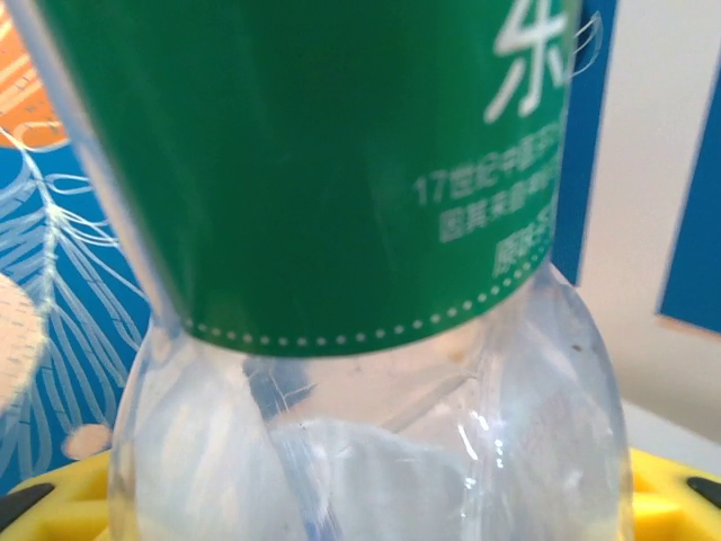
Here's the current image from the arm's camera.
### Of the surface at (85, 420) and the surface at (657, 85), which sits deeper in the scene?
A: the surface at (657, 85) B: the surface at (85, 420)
A

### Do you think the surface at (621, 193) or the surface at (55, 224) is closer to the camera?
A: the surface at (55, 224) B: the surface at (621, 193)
A

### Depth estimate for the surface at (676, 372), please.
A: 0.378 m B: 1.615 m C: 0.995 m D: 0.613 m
D

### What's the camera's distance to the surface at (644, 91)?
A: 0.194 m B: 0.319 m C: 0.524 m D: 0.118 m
C

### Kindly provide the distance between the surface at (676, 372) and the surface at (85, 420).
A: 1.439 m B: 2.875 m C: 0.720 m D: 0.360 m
C

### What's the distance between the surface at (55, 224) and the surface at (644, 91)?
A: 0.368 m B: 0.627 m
B

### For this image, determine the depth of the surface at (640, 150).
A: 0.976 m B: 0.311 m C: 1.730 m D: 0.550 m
D

